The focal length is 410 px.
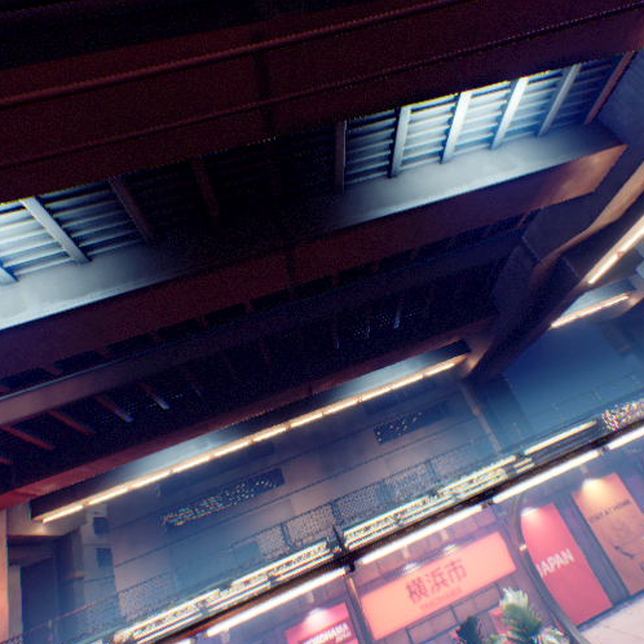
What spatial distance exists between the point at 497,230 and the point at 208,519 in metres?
34.5

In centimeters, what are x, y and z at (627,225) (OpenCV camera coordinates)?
(1162, -365, 1510)

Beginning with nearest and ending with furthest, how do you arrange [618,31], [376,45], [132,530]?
[376,45], [618,31], [132,530]

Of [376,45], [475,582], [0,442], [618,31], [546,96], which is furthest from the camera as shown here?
[0,442]

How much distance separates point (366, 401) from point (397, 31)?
3860 cm

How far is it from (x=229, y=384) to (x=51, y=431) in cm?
790

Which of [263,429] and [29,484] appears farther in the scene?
[263,429]

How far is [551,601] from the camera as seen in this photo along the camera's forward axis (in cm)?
1572

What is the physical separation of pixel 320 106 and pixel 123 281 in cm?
651

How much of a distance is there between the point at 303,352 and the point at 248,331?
344 cm

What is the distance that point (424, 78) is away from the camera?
27.0 ft

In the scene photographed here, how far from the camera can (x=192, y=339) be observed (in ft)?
60.9

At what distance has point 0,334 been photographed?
10.3 m

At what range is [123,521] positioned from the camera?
38044mm

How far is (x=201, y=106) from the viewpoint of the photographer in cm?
723

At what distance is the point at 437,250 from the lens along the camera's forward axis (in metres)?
17.6

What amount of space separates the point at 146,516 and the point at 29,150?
38.8m

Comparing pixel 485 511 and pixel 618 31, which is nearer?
pixel 618 31

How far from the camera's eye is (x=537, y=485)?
19184 millimetres

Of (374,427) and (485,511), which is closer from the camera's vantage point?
(485,511)

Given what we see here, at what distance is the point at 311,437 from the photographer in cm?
4093

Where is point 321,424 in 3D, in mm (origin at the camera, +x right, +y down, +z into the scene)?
(15, 10282, 41494)

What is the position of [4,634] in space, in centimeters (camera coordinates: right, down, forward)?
(-1375, 1358, 1882)
